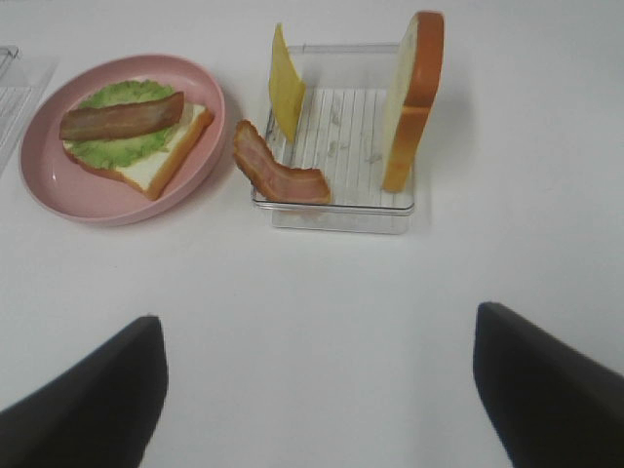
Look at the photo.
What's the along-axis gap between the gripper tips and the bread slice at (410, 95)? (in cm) 24.9
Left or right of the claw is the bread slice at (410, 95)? right
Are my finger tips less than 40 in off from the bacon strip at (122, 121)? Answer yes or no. yes
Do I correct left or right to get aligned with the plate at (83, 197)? left
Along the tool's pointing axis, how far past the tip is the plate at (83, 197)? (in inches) 13.7
